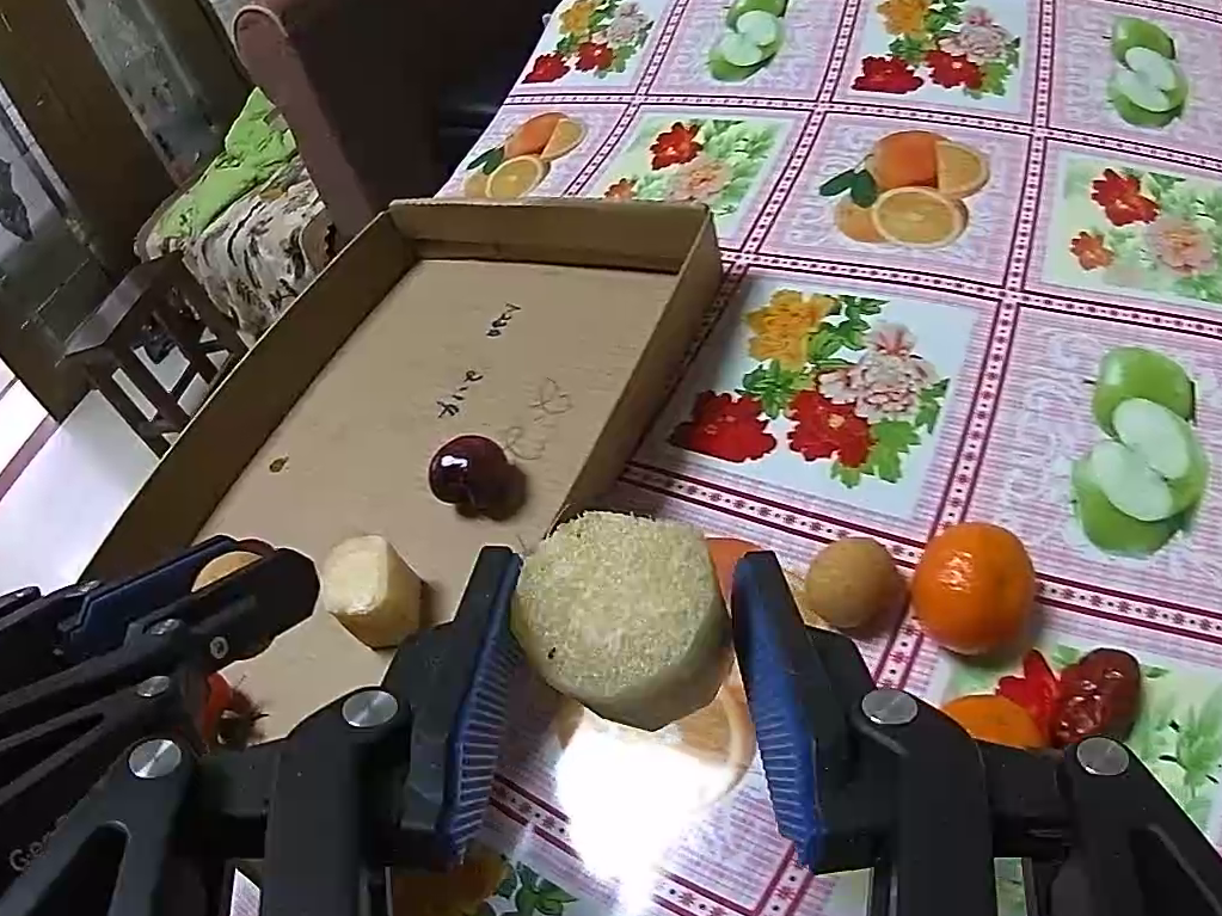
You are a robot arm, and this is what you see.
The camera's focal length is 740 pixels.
If the camera panned left, would the red date's distance from the centre of the view grow?
A) yes
B) no
A)
Suppose a depth-based mist overlay is applied to the picture. Which of the pale yellow cut fruit chunk or the small tan fruit at (855, 583) would be hidden more by the mist?
A) the small tan fruit
B) the pale yellow cut fruit chunk
A)
Would cropping away the left half of the photo leave the small tan fruit at (855, 583) in it?
A) yes
B) no
A)
To crop this photo so the pale yellow cut fruit chunk stays in but the small tan fruit at (855, 583) is cut off, which side should I trim from, left or right?
A) left
B) right
B)
Turning the picture 90 degrees clockwise into portrait, which half would hold the red date, the top or bottom?
A) top
B) bottom
B)
If a photographer sorted just the small tan fruit at (855, 583) and the pale yellow cut fruit chunk into near and far layers, would the pale yellow cut fruit chunk go in the foreground or the background?
A) the foreground
B) the background
A)
